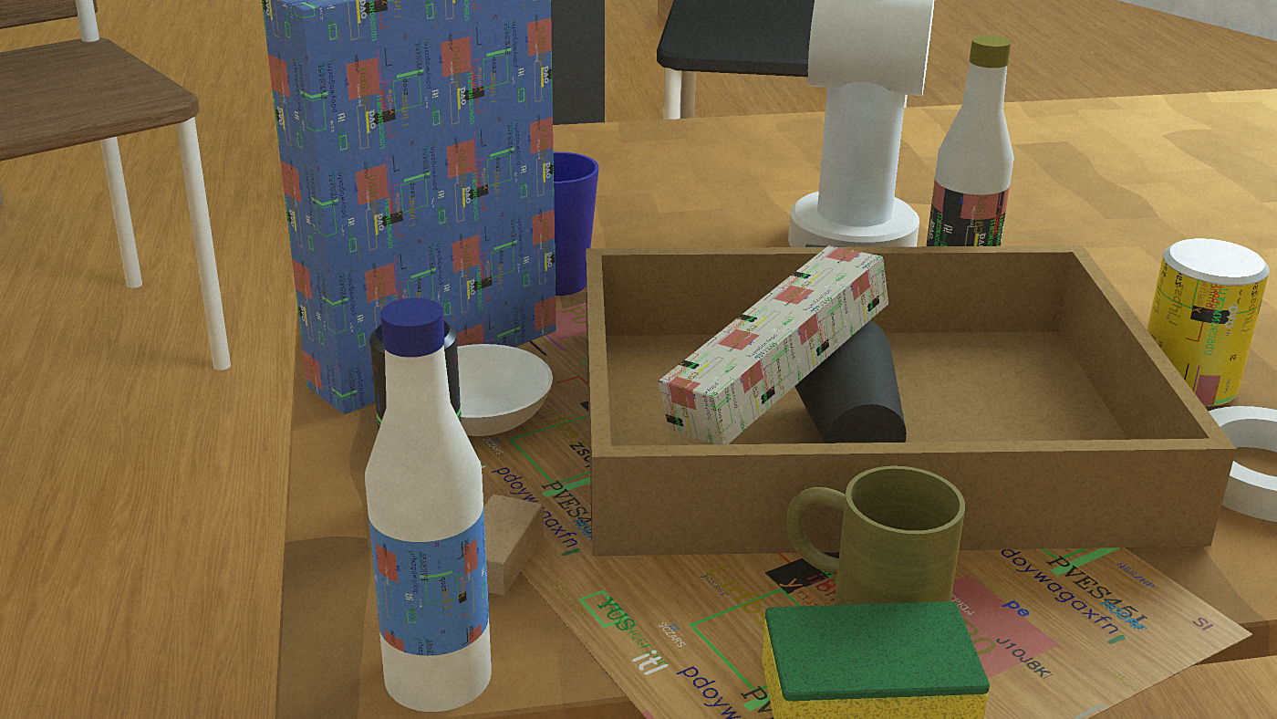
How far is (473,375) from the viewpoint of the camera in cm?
106.6

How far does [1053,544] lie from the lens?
908 millimetres

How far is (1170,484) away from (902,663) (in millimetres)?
251

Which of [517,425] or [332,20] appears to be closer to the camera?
[332,20]

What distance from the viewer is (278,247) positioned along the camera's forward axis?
2754 millimetres

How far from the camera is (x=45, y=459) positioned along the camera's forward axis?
82.62 inches

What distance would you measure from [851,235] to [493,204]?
0.35 m

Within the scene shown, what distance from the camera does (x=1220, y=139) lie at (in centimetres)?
157.5

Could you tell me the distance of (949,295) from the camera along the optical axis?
3.747 ft

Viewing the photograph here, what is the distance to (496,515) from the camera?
889 millimetres

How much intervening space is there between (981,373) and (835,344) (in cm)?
18.2

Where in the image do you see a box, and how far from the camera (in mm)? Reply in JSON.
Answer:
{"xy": [510, 538], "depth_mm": 869}

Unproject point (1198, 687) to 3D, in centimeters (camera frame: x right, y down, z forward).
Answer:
(67.4, 39.5, 170.4)

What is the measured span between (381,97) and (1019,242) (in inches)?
25.58

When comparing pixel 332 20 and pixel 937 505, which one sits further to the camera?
pixel 332 20

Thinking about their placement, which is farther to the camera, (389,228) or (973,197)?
(973,197)

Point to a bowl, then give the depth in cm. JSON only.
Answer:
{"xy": [500, 387], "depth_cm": 106.3}

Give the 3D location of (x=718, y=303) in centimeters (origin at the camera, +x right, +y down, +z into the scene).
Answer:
(6.4, -4.5, 113.6)

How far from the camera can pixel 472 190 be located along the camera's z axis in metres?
1.04
